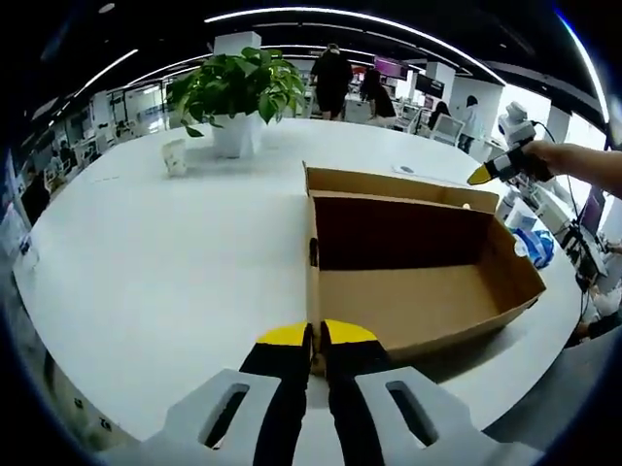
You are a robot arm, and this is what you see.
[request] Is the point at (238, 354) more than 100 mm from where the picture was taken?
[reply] yes
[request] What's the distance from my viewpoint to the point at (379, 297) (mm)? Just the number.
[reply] 216
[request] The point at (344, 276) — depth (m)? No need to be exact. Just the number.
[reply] 0.24
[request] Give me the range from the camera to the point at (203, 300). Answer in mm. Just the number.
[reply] 202
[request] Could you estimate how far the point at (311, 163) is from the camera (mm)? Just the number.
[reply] 497
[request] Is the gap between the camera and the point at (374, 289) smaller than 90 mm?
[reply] no
